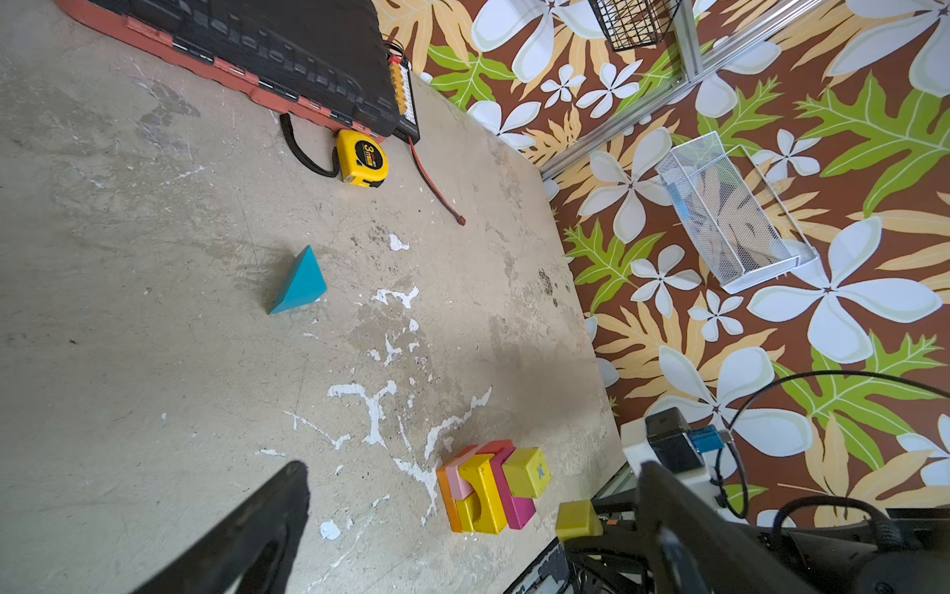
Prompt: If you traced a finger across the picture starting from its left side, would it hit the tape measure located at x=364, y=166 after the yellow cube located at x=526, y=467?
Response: no

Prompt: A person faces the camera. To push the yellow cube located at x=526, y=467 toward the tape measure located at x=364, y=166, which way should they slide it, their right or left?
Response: right

